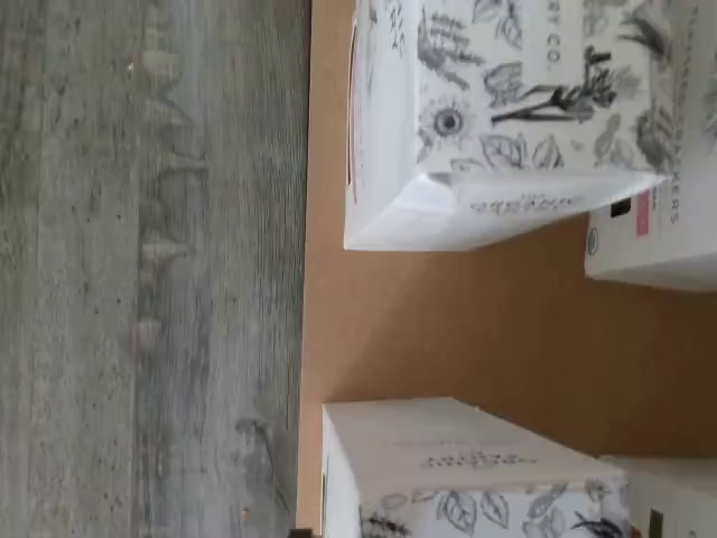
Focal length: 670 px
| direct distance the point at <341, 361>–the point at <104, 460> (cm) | 16 |
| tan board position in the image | <448, 324> |
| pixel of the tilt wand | Not in view |
